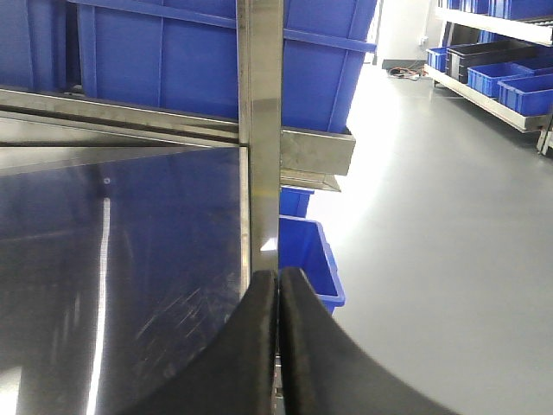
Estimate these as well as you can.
Quick check: how far is the surface at (386, 226) from the surface at (293, 86), in meters?
approximately 1.33 meters

Camera-to-surface at (488, 188) range, in meters?
approximately 2.27 meters

How far from the surface at (249, 91) is the surface at (291, 297), in meters?
approximately 0.55 meters

hey which is further back, the surface at (386, 226) or the surface at (306, 252)
the surface at (386, 226)

Give an estimate of the distance between the surface at (488, 188) and the surface at (306, 252). I need it in meters.
approximately 1.38 meters

Give the depth of the surface at (291, 297) relative to the camera. I need it in meters.
approximately 0.10 meters

